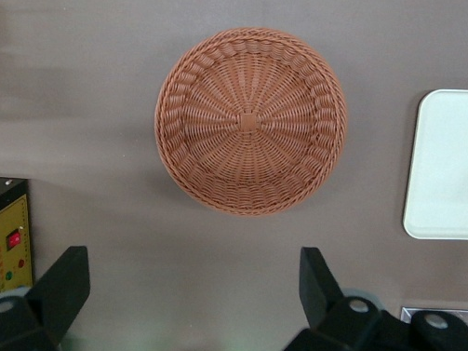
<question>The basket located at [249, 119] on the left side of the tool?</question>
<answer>No.</answer>
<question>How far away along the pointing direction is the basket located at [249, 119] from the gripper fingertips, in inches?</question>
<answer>17.1</answer>
